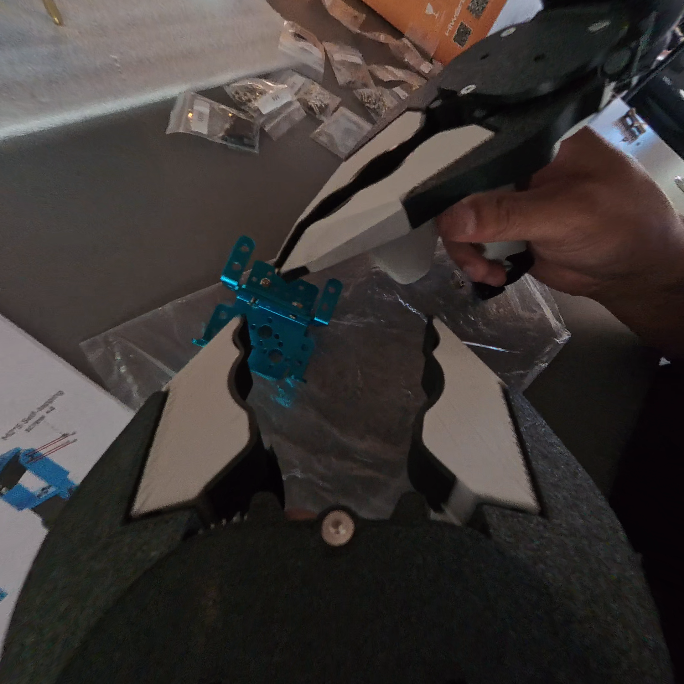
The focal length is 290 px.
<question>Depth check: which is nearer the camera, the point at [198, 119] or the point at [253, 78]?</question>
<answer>The point at [198, 119], by the look of it.</answer>
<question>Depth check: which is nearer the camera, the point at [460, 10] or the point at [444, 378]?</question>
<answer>The point at [444, 378], by the look of it.</answer>
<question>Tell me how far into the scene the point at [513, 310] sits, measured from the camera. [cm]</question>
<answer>24.0cm, roughly.</answer>
